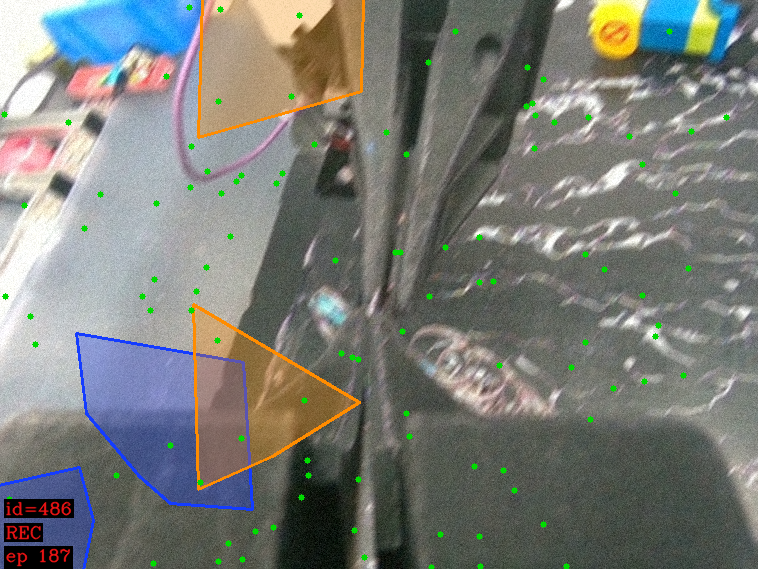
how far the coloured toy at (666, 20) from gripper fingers 42.8cm
